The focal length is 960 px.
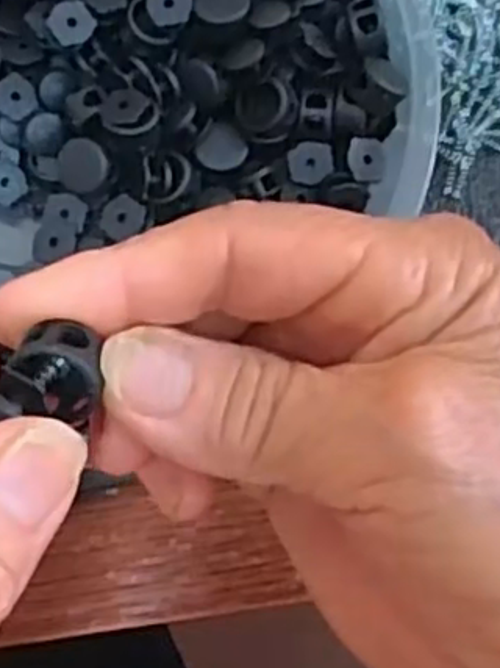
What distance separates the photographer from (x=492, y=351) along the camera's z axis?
0.562 ft

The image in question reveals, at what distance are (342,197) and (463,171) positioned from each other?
0.163ft

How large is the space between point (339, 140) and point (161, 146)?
2.10 inches

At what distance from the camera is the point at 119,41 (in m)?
0.280

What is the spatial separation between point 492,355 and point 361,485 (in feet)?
0.108

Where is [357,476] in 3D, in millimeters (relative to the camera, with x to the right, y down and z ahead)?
(17, 23, 162)

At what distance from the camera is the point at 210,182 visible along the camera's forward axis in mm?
287

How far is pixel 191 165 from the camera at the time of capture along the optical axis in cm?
28.0

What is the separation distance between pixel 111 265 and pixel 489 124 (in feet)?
0.616

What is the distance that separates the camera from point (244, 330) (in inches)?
7.99

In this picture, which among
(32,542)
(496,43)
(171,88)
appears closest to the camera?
(32,542)

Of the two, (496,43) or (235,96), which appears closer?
(235,96)

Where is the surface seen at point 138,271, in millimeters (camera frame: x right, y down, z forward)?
(-20, -11, 170)

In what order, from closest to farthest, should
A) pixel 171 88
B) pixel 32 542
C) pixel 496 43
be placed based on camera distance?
pixel 32 542 < pixel 171 88 < pixel 496 43

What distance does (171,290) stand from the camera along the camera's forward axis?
173 mm

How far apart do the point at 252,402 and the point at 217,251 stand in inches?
1.09

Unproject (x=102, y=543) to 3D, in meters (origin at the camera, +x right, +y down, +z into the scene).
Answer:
(-0.043, 0.060, 0.281)

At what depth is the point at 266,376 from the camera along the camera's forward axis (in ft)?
0.573

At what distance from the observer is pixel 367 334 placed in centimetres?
17.7

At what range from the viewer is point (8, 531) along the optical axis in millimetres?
152

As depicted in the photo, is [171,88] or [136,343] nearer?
[136,343]
